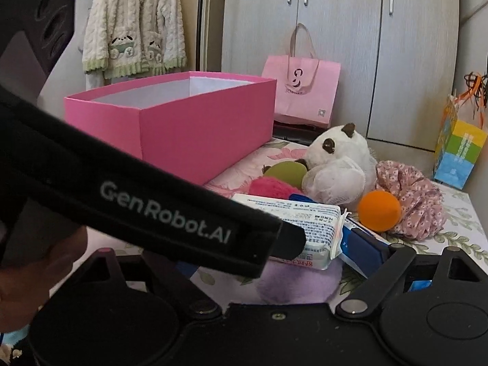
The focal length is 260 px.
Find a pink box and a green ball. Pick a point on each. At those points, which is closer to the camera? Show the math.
Pink box: pixel (191, 124), depth: about 24.6 cm
Green ball: pixel (291, 172), depth: about 28.1 cm
Comparison: 24.6 < 28.1
Answer: pink box
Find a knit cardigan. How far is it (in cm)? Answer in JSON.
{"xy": [133, 30], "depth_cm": 89.7}
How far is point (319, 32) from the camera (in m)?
0.927
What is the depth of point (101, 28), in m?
0.764
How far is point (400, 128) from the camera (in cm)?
99.1
